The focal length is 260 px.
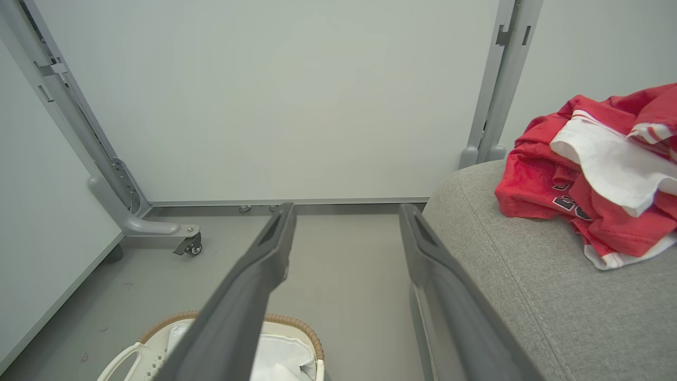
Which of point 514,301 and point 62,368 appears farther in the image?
point 62,368

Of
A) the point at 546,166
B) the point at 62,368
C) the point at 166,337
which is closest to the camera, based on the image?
the point at 546,166

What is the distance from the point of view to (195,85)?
0.60m

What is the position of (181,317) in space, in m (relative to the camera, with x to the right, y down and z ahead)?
(-0.257, 0.210, 0.415)

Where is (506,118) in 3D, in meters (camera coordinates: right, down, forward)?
(0.404, -0.170, 0.610)

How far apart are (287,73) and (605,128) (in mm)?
540

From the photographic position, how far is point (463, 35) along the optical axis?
0.52 metres

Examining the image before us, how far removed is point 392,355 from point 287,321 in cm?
22.7

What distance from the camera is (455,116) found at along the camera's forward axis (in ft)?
2.02

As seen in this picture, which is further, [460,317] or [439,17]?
[439,17]

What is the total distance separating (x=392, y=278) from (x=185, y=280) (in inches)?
20.68

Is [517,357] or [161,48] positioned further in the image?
[161,48]

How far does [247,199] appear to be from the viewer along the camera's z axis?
0.79m

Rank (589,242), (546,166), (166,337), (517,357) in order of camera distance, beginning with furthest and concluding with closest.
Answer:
(166,337) → (546,166) → (589,242) → (517,357)

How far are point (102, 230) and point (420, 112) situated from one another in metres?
0.85

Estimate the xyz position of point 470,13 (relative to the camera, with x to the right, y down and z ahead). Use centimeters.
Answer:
(26.2, -34.8, 49.7)

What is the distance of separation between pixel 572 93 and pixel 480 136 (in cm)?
21.2

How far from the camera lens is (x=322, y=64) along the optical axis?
0.56 meters

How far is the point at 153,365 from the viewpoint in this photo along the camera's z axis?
398 millimetres

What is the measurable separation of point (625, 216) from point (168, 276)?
0.86m

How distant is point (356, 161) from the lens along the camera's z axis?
69.6 cm

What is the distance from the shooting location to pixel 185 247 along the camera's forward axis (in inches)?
27.05

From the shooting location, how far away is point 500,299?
24.2cm
